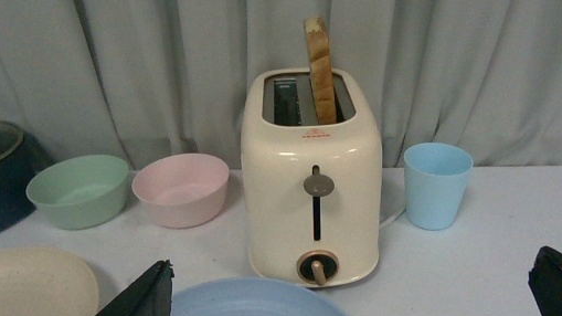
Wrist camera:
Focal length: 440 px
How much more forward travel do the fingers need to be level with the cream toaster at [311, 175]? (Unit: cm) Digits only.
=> 23
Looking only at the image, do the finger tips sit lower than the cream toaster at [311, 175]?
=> yes
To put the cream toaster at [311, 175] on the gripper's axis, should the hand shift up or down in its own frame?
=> down
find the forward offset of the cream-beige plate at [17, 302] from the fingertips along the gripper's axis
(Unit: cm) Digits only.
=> 22
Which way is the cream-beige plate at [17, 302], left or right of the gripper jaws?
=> left
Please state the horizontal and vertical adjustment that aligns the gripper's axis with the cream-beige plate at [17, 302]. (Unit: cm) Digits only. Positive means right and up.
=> [-28, -26]
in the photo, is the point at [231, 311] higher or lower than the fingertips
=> lower
